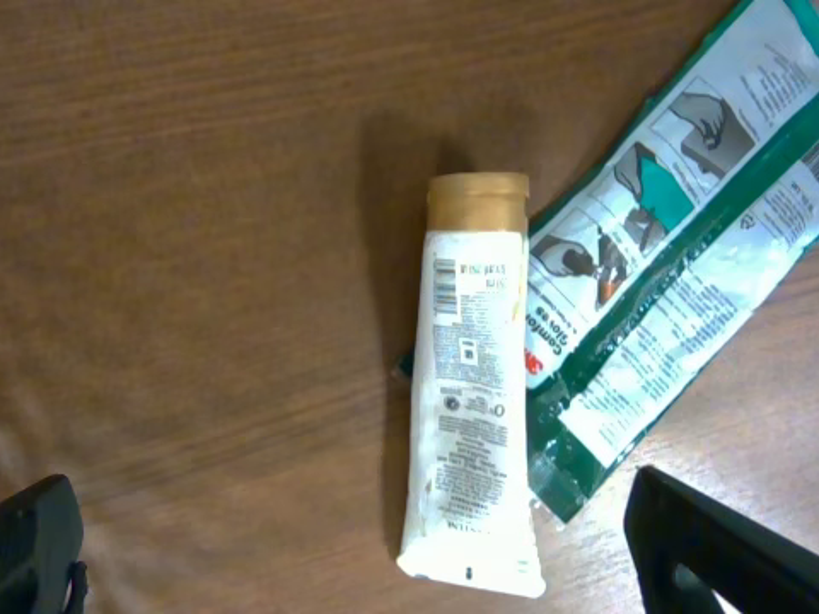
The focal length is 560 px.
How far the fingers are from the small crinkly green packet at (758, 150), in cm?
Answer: 32.7cm from the fingertips.
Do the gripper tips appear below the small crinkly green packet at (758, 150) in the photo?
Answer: Yes.
